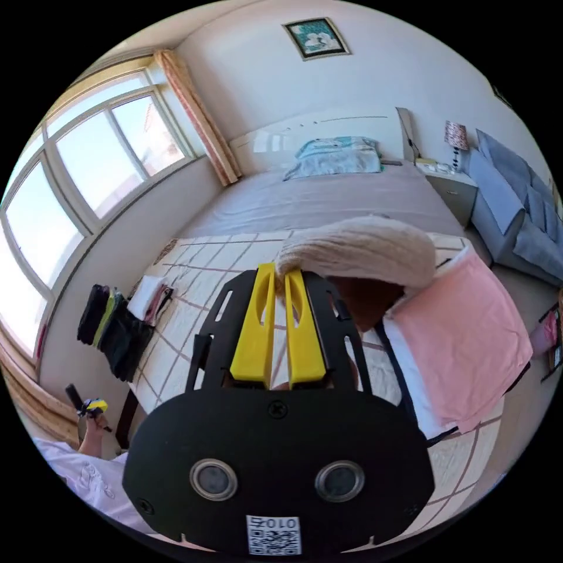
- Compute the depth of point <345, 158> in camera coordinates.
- about 105.0 cm
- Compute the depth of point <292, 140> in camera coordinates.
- about 140.3 cm
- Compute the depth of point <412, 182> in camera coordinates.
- about 76.3 cm
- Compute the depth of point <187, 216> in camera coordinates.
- about 148.9 cm
